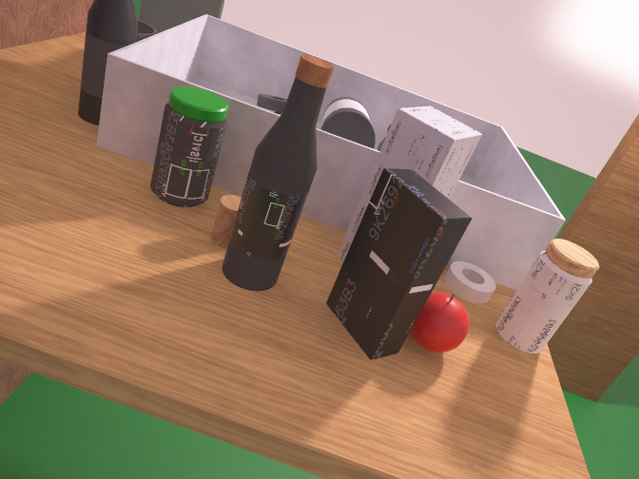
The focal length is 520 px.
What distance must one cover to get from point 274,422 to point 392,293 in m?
0.153

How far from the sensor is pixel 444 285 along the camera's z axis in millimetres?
669

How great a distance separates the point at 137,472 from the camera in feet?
4.100

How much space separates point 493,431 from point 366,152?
0.349 metres

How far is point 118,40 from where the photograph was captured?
674 mm

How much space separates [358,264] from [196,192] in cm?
22.3

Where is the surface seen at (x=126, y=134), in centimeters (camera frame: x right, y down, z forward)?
(-24.2, -13.2, 66.8)

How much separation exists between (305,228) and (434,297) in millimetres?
212

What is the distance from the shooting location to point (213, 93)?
608mm

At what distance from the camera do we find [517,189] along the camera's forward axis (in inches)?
32.70

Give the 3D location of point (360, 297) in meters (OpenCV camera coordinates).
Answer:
(0.041, 0.057, 0.509)

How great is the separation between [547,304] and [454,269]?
139 mm

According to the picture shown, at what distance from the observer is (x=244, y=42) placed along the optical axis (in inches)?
38.56

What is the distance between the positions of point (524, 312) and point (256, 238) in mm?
310

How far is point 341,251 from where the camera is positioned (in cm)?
63.7

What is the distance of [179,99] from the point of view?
0.559 meters

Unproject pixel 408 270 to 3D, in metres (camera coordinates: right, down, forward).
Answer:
(0.078, 0.027, 0.456)

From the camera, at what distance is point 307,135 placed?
464 mm
